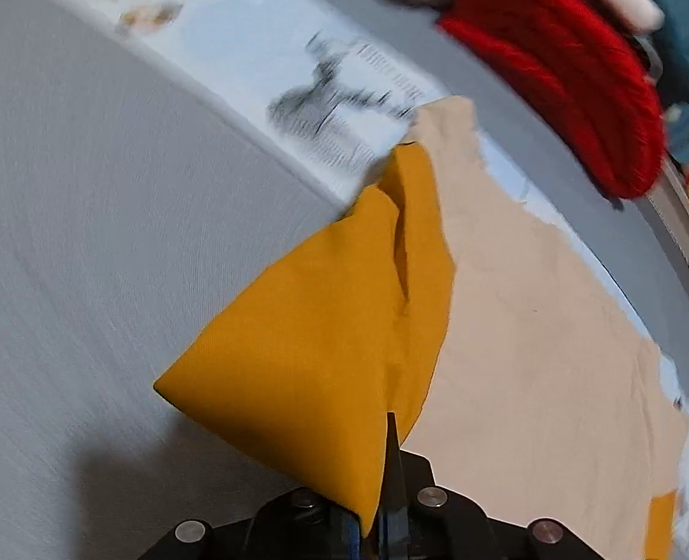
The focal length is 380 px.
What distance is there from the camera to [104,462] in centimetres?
14.9

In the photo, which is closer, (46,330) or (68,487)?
(68,487)

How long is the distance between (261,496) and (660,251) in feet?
3.798

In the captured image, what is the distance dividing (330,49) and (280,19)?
85mm

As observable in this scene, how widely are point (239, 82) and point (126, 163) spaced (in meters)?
0.143

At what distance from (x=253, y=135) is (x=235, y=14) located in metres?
0.232

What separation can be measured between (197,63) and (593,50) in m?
0.634

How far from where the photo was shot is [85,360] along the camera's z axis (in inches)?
6.60

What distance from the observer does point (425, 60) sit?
1.674 feet

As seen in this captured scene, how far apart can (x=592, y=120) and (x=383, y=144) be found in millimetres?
530

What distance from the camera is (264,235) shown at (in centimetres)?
25.3

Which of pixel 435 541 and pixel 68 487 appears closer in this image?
pixel 435 541

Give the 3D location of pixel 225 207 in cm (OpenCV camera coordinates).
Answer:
(-8.2, -5.2, 24.9)

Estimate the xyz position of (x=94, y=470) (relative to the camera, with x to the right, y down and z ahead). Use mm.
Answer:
(-133, 92, 145)

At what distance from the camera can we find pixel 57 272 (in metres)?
0.178

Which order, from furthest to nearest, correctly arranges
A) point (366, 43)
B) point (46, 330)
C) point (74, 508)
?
point (366, 43), point (46, 330), point (74, 508)

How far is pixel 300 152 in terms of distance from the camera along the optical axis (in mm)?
303

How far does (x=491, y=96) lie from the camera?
569 millimetres

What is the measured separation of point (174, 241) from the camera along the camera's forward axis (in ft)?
0.729

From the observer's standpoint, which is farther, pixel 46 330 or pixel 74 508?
pixel 46 330

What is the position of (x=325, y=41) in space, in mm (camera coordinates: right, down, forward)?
(-29, -306, 411)

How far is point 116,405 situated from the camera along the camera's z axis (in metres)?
0.166

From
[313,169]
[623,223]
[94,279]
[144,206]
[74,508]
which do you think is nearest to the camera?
[74,508]
